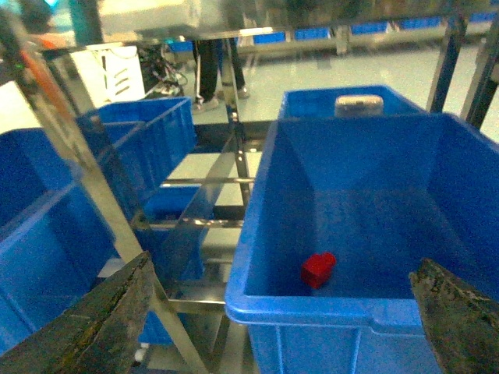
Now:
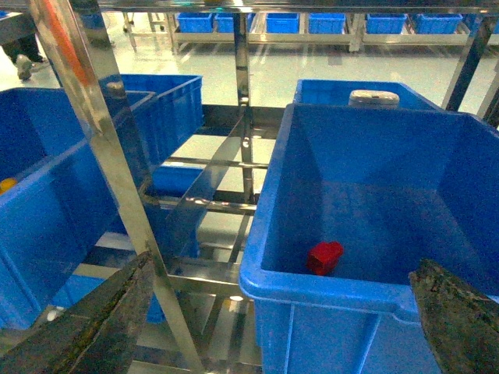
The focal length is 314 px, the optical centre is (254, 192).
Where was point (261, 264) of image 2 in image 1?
[244, 289]
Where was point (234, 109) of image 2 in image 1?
[224, 126]
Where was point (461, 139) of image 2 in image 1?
[444, 139]
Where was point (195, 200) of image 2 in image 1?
[193, 220]
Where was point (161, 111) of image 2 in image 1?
[153, 137]
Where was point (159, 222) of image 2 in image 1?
[157, 248]
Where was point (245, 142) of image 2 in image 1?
[239, 157]
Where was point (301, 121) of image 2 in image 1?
[287, 136]
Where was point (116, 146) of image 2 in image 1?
[103, 184]
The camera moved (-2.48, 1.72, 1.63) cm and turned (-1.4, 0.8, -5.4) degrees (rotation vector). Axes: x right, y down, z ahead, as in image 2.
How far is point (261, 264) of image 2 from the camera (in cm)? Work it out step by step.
Match in image 1: (244, 289)
Lens distortion: small
Corrected for the turn = (244, 289) rotated by (1.4, -0.8, 5.4) degrees = (231, 279)
Parallax in x = 231 − 261 = -30 px
Pixels from centre = 231 − 254 = -23 px
Depth = (focal length × move right − pixels from centre × move ahead) / parallax = (314 × (-2.48) − (-23) × 1.63) / (-30) = (-778.72 − (-37.49)) / (-30) = -741.23 / (-30) = 24.7 cm
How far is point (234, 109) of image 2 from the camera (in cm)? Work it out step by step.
Match in image 1: (224, 126)
Lens distortion: small
Corrected for the turn = (224, 126) rotated by (1.4, -0.8, 5.4) degrees = (226, 115)
Parallax in x = 226 − 234 = -8 px, too small to triangulate
Depth ≈ 109.6 cm
